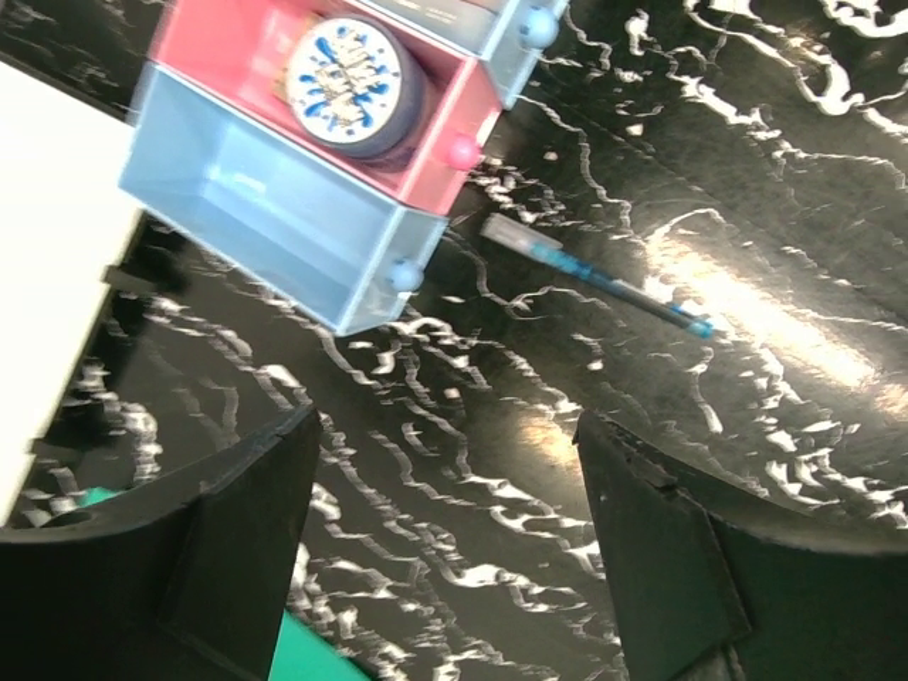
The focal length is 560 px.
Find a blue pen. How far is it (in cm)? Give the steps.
Location: (500, 227)
Edge pixels: (487, 222), (713, 329)
Size in the image = √((713 − 487)² + (329 − 222)²) = 250 px
Actual size ≈ 14.4 cm
Distance from the camera = focal length × actual size ÷ size in the image = 560 × 14.4 ÷ 250 = 32.3 cm
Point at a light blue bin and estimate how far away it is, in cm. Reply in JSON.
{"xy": [298, 223], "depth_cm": 36.4}
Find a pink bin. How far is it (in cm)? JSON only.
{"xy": [229, 46], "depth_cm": 33.6}
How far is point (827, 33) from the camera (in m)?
0.29
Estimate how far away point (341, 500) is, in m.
0.38
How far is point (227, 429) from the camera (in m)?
0.40
